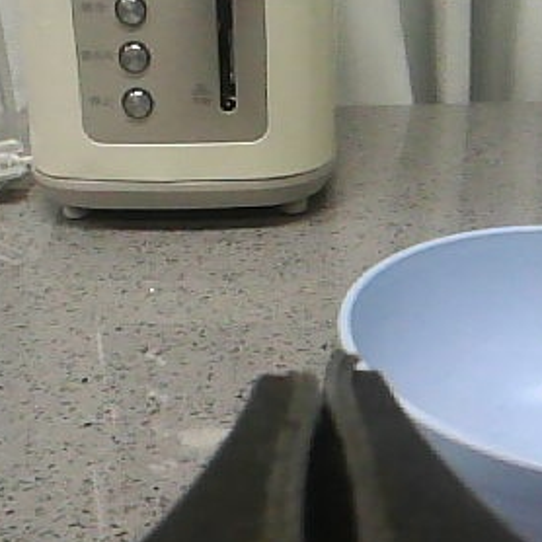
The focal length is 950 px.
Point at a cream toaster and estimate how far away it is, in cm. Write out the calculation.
Location: (170, 12)
Opposite edges: (20, 15), (334, 15)
Size in the image = 334 - 20 = 314 px
True size ~ 14.0 cm
Depth = focal length * true size / size in the image = 950 * 14.0 / 314 = 42.4 cm
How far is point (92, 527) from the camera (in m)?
0.252
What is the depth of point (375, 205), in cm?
48.6
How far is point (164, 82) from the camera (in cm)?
42.4
